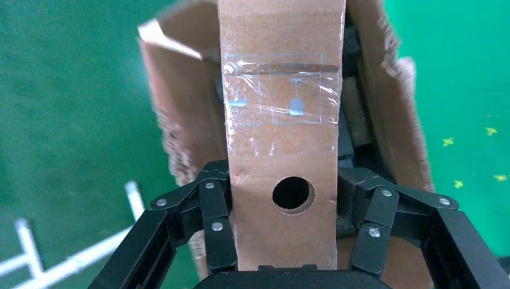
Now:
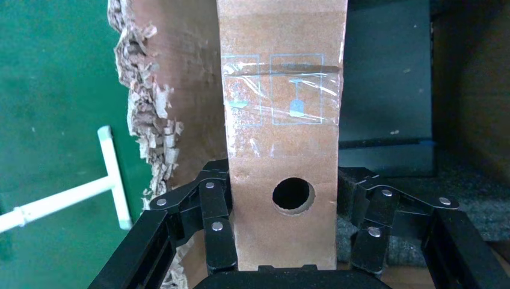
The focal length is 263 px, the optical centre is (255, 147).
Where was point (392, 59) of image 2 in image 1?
hidden
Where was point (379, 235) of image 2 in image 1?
on the gripper
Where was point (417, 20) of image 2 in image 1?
hidden
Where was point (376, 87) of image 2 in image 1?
hidden
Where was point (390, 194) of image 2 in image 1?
on the gripper
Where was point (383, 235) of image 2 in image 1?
on the gripper
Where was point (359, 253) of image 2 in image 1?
on the gripper
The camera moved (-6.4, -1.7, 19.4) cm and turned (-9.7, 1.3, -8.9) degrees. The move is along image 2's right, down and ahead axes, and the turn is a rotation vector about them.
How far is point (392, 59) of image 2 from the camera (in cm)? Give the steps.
Match in image 1: hidden, so can't triangulate
Estimated depth ~ 34.4 cm
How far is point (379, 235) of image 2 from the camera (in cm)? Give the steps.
Match in image 1: it moves with the camera, so can't triangulate
Estimated depth ~ 9.0 cm
